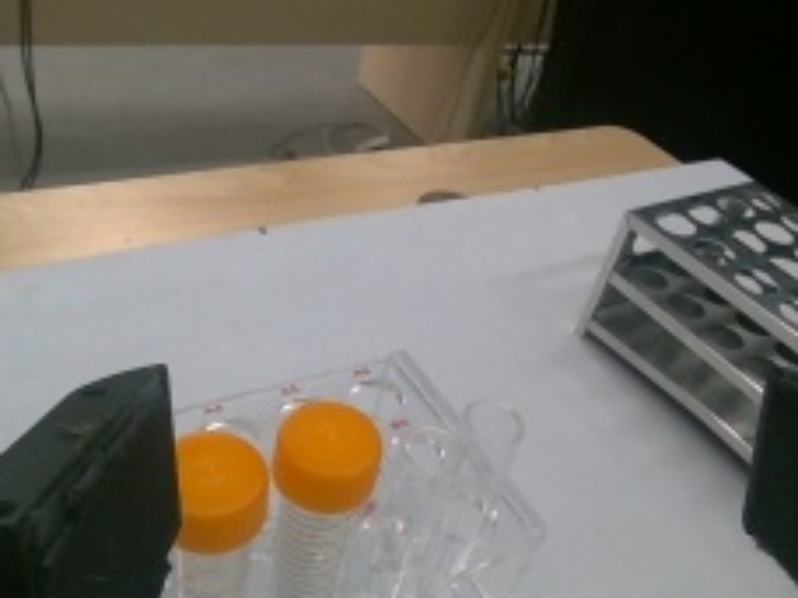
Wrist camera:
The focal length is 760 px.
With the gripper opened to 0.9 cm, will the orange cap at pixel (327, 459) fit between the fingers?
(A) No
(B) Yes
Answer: (A) No
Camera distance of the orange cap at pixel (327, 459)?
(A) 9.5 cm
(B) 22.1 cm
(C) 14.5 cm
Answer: (C) 14.5 cm
